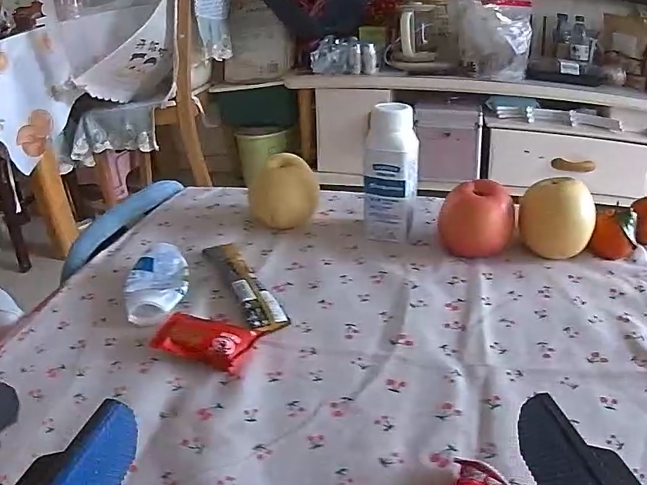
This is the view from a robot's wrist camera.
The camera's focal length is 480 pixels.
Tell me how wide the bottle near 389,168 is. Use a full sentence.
In reality, the bottle near 389,168 is 5.2 cm wide.
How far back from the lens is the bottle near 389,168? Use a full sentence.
The estimated depth of the bottle near 389,168 from the camera is 44.1 cm.
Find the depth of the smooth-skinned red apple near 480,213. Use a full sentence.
The smooth-skinned red apple near 480,213 lies at roughly 41.6 cm from the camera.
